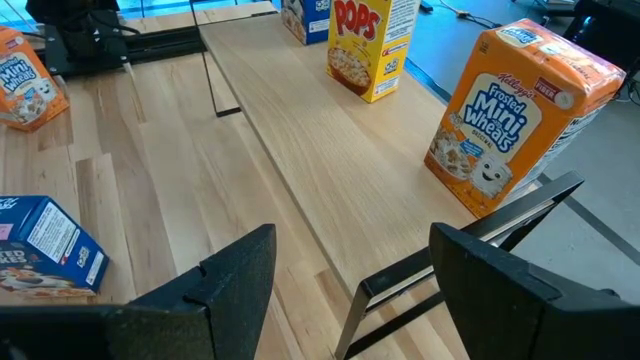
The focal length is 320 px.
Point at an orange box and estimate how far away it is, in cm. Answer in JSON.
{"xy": [536, 88], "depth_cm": 18.2}
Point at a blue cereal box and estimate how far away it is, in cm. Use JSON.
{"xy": [54, 260], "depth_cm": 27.4}
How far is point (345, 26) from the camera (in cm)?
30.9
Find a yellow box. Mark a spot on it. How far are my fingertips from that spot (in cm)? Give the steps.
Where the fingertips would meet: pixel (357, 235), depth: about 10.9 cm
Yellow box: pixel (372, 24), depth: about 28.3 cm
Ahead = object depth - fingertip depth = 28.3 - 10.9 = 17.4 cm
Right of the fingertips: about 3.1 cm
Down from the fingertips: about -15.5 cm
Distance = sqrt(ahead^2 + right^2 + down^2) = sqrt(17.4^2 + 3.1^2 + (-15.5)^2) = 23.5 cm
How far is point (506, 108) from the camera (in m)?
0.202
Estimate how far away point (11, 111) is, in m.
0.442
